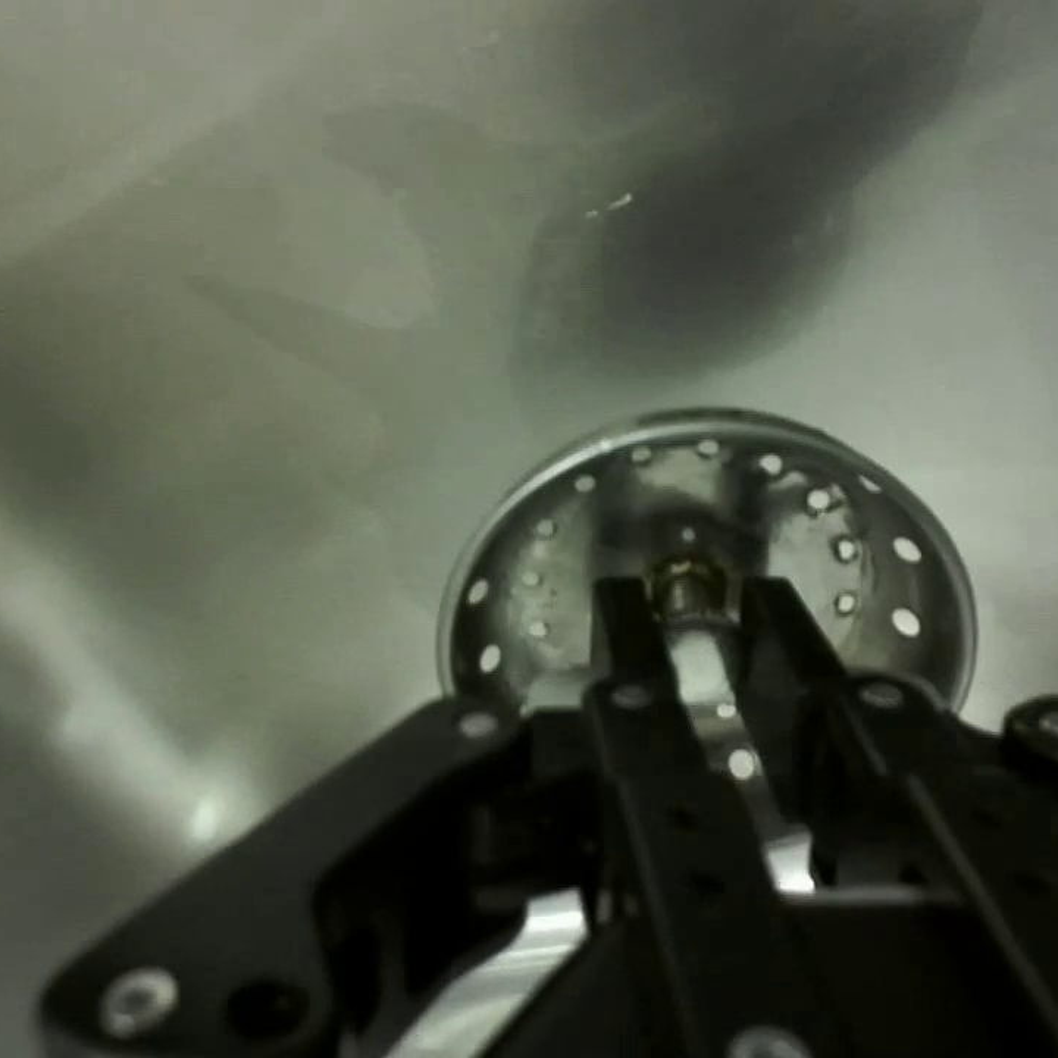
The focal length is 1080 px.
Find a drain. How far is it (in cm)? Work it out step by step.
Pixel: (704, 497)
Opposite edges: (463, 557), (957, 558)
Size in the image = sqrt((957 - 463)^2 + (558 - 557)^2) = 494 px
Physical size: about 7.5 cm
Depth = focal length * physical size / size in the image = 1080 * 7.5 / 494 = 16.4 cm
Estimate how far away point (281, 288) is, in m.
0.235
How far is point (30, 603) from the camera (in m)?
0.285
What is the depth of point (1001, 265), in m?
0.206
